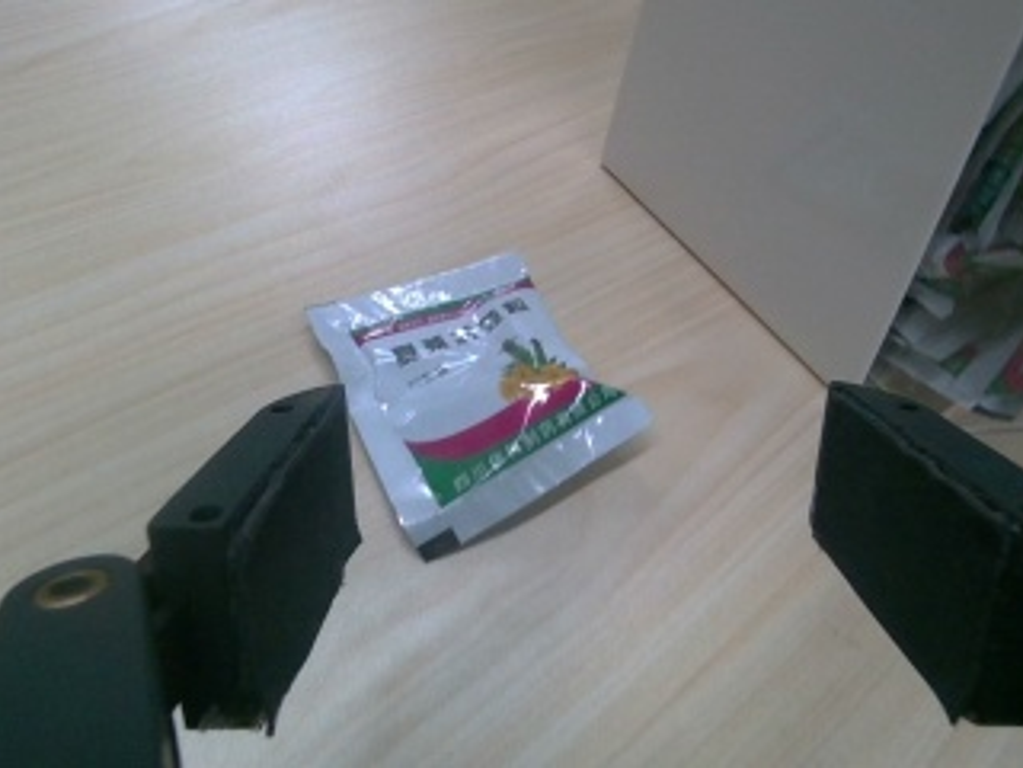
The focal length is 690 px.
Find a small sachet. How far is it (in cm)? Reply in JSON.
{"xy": [481, 395], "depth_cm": 18.8}
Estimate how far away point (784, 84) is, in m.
0.179
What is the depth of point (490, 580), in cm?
16.8
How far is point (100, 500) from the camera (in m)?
0.164
